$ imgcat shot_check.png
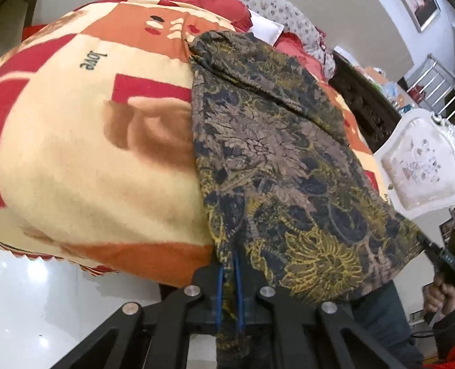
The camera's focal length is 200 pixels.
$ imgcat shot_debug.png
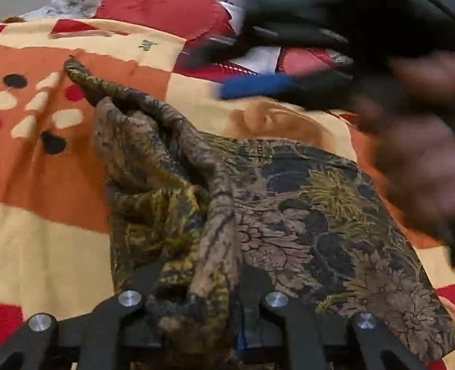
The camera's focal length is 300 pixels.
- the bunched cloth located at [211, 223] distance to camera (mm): 106
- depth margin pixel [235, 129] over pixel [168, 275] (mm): 266
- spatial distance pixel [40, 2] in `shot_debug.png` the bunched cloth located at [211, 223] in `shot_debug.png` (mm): 1471
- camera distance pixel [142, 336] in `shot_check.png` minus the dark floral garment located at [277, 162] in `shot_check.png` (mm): -147
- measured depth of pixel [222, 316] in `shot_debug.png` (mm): 83
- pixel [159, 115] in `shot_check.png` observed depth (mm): 160
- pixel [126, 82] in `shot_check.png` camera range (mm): 160
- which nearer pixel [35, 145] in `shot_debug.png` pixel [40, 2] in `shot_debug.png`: pixel [35, 145] in `shot_debug.png`
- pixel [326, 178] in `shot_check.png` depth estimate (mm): 238
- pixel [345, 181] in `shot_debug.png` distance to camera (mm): 361
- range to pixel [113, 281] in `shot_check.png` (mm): 470
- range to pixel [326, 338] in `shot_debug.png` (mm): 72
